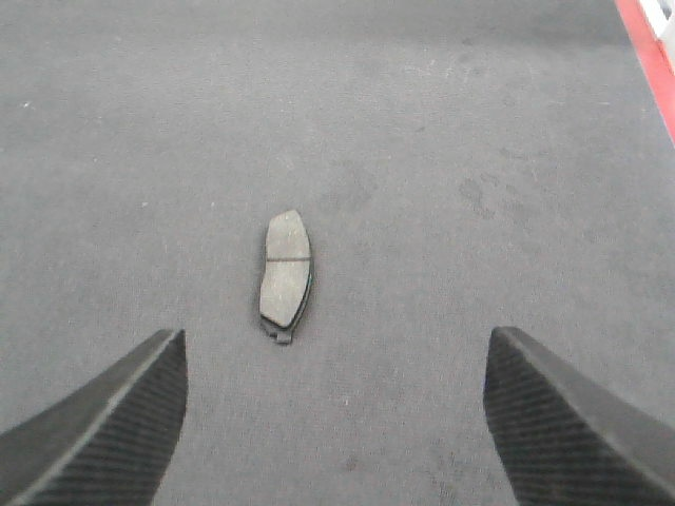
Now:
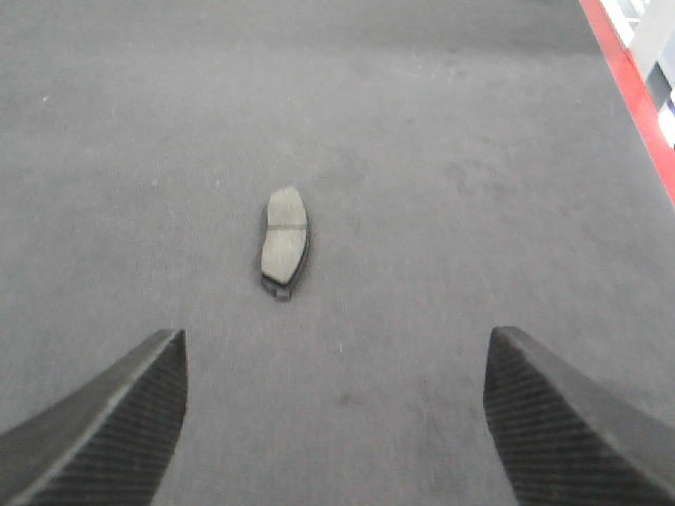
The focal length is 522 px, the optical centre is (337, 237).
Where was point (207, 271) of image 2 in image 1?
[201, 310]
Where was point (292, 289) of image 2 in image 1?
[294, 331]
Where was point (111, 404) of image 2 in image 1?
on the gripper
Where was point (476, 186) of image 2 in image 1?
[494, 206]
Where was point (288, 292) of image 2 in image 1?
[289, 335]
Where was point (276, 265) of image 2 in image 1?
[277, 304]
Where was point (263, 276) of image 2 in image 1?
[262, 317]
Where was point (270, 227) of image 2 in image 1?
[269, 259]
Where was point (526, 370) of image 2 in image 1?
on the gripper
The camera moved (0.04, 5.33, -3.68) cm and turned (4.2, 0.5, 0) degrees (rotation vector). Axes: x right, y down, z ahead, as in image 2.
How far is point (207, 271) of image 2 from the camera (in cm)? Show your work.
Match in image 1: (201, 310)
Lens distortion: small
With the camera's turn undone = (201, 310) rotated by (-4.2, -0.5, 0) degrees = (194, 350)
Parallax in y = 350 − 271 = 79 px
Pixels from centre = 350 − 237 = 113 px
Depth = (focal length × move down − pixels from centre × move ahead) ÷ parallax = (522 × 5.33 − 113 × (-3.68)) ÷ 79 = (2782.26 − (-415.84)) ÷ 79 = 3198.1 ÷ 79 = 40.5 cm
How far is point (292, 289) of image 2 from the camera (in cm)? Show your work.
Match in image 1: (294, 331)
Lens distortion: small
With the camera's turn undone = (294, 331) rotated by (-4.2, -0.5, 0) degrees = (289, 371)
Parallax in y = 371 − 289 = 82 px
Pixels from centre = 371 − 237 = 134 px
Depth = (focal length × move down − pixels from centre × move ahead) ÷ parallax = (522 × 5.33 − 134 × (-3.68)) ÷ 82 = (2782.26 − (-493.12)) ÷ 82 = 3275.38 ÷ 82 = 39.9 cm
